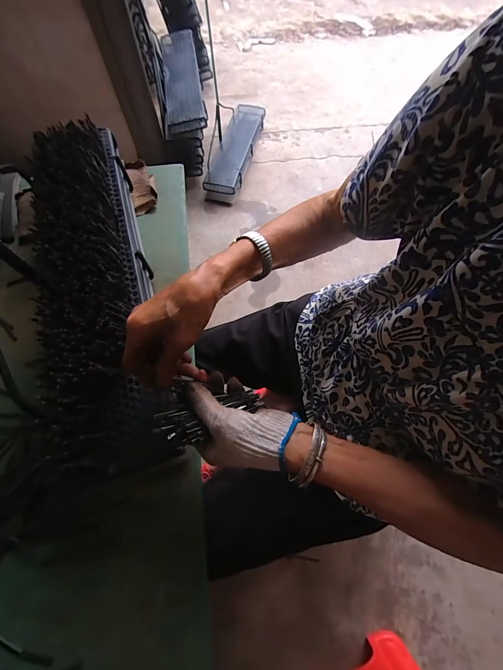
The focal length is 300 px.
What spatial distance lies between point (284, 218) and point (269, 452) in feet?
0.900

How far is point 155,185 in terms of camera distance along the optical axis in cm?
60.6

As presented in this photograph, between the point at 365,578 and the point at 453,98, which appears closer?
the point at 453,98

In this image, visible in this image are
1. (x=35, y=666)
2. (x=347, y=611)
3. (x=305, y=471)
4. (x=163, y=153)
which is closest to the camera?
(x=305, y=471)

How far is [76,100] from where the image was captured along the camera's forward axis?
1.176 m

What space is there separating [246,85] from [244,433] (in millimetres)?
2478

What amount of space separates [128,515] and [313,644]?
76.7cm

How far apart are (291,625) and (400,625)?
0.299 m

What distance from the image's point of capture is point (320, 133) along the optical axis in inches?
64.13

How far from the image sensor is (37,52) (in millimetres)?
1031

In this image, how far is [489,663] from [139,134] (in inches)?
81.73

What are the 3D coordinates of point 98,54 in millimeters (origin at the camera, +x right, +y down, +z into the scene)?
(-563, -1035, 1089)

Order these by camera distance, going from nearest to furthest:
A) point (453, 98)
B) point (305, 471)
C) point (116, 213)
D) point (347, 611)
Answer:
point (453, 98), point (305, 471), point (116, 213), point (347, 611)

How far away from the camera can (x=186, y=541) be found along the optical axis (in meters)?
0.371

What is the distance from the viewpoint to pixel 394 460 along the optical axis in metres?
0.297

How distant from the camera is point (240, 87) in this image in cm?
198.5

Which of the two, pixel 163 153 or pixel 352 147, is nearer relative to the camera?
pixel 163 153

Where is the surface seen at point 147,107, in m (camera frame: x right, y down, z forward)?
(-0.427, -0.932, 1.208)

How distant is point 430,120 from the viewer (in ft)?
0.653

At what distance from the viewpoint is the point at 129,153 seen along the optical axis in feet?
4.581

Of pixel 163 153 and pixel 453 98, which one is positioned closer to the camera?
pixel 453 98

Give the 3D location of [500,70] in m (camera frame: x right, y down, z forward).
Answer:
(0.134, -0.142, 0.158)

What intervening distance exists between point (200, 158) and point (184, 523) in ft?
4.903
